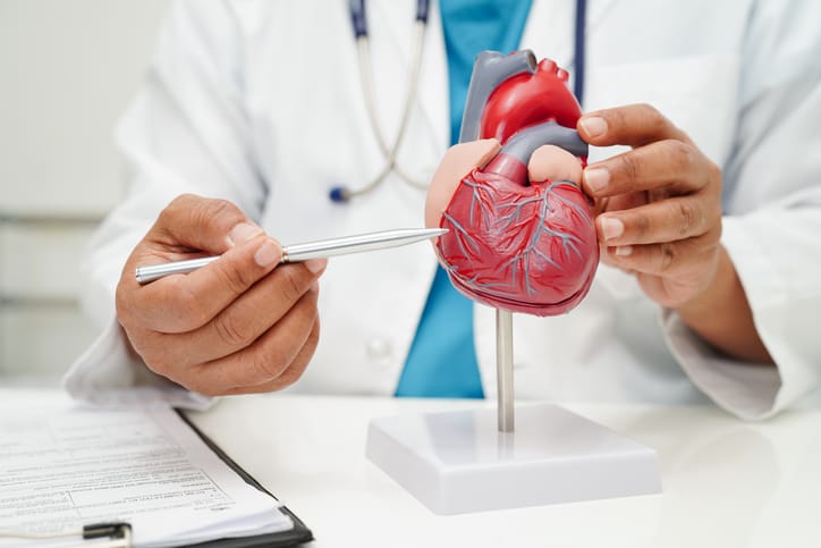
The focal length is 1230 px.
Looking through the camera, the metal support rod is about five hundred eighty millimetres away.
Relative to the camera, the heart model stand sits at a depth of five hundred sixty-nine millimetres.
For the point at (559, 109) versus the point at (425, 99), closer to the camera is the point at (559, 109).
